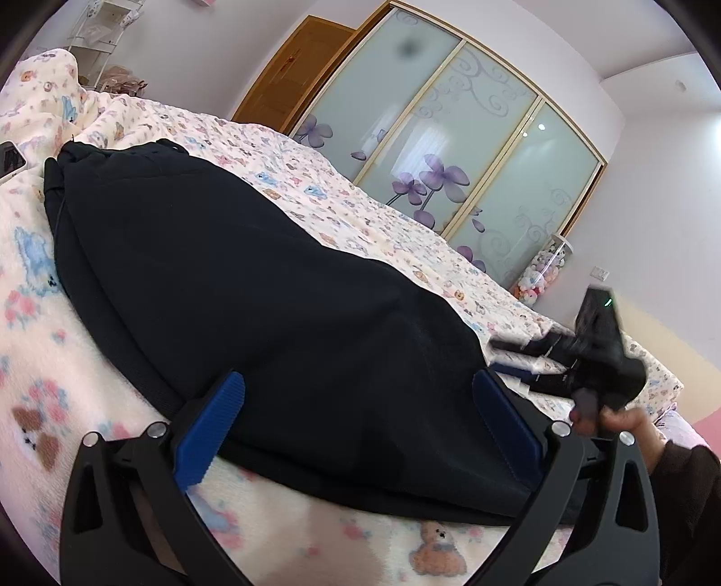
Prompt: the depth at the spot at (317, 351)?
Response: Estimated at 5.9 inches.

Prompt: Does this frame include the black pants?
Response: yes

